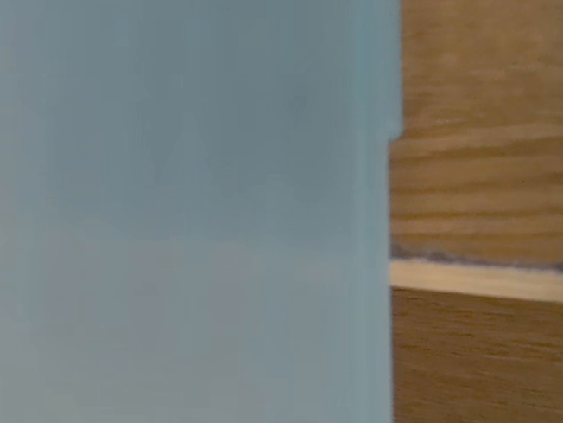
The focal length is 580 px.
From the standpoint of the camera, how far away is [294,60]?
0.10 meters

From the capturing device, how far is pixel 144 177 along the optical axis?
8.5 centimetres

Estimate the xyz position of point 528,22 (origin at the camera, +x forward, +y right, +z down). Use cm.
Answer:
(14.7, 5.0, -3.7)

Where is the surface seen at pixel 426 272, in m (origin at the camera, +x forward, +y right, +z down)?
(0.120, 0.026, 0.011)

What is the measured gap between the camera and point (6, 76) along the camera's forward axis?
0.281 ft

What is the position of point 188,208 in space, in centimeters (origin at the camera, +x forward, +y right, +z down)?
(8.5, -1.4, 0.0)

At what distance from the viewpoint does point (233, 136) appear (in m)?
0.09

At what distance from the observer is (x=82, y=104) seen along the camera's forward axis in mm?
87

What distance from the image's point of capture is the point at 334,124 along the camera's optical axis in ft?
0.31

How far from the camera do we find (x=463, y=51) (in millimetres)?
144

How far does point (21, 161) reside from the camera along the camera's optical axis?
0.08 metres

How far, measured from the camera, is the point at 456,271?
120mm
